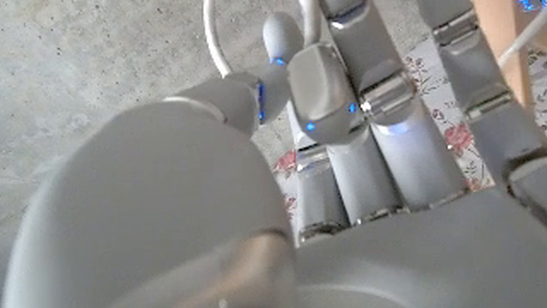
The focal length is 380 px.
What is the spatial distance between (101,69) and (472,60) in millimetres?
862

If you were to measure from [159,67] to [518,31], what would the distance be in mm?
760

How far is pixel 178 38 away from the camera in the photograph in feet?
2.76

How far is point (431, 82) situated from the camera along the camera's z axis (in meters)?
0.76

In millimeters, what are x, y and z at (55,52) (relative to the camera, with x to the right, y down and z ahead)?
(-446, -196, 809)

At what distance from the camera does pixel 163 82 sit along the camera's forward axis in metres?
0.89

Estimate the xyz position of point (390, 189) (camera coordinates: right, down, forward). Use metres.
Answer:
(0.036, 0.009, 0.114)

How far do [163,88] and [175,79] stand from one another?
3.4 cm

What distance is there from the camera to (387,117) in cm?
11.0

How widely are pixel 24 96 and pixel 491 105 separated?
953 mm

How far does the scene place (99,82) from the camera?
0.86 metres

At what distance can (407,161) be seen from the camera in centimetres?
10.7

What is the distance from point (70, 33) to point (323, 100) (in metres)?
0.84

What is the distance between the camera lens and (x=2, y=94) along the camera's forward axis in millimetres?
839

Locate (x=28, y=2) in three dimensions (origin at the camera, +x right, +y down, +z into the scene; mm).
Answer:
(-468, -270, 750)

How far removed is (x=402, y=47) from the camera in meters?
0.95

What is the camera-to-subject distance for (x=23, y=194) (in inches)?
38.43

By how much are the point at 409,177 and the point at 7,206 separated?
3.659 ft
